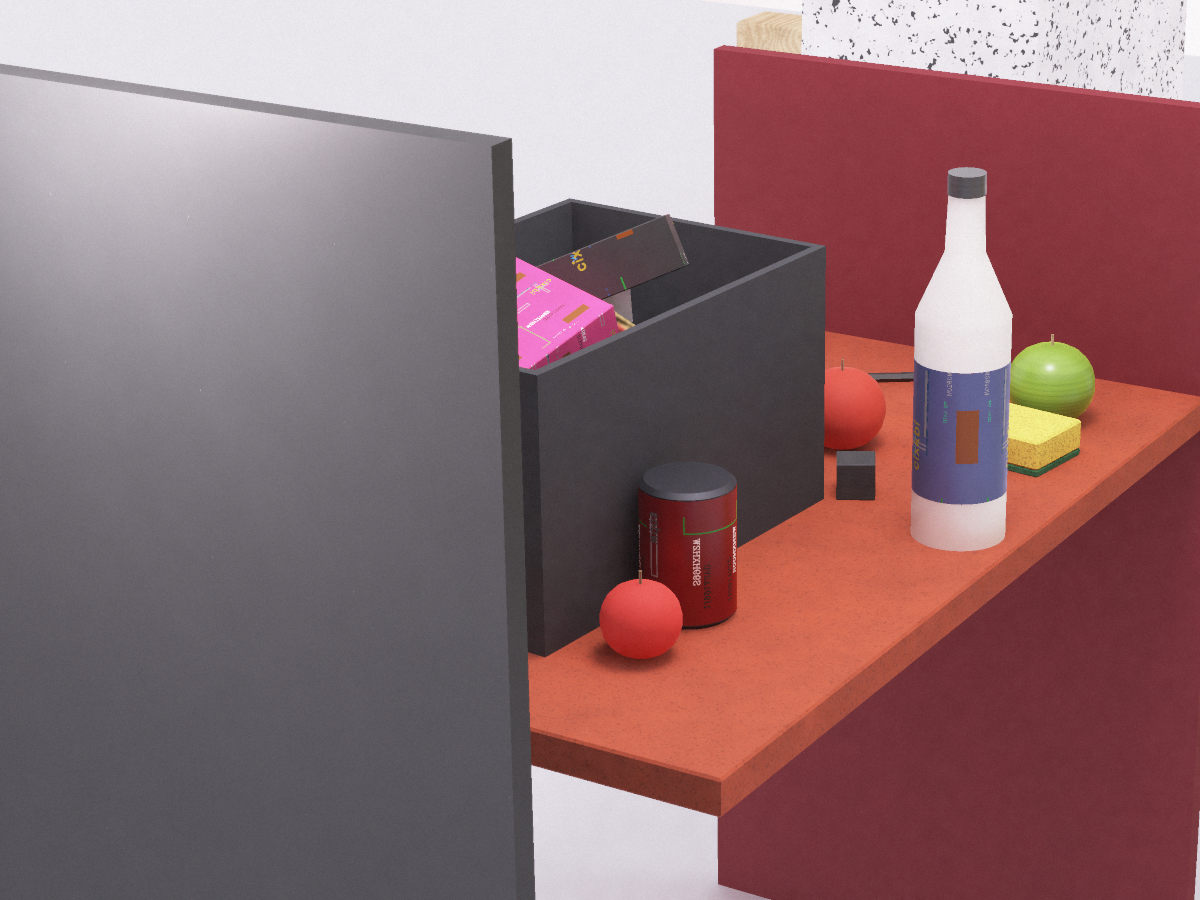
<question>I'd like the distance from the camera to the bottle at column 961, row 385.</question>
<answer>About 226 cm.</answer>
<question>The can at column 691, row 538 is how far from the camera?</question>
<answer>About 215 cm.</answer>
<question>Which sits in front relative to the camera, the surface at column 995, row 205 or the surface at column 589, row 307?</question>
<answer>The surface at column 589, row 307.</answer>
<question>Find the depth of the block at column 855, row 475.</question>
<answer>About 241 cm.</answer>
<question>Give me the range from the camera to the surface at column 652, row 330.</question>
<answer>About 217 cm.</answer>
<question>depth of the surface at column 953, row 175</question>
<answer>About 223 cm.</answer>
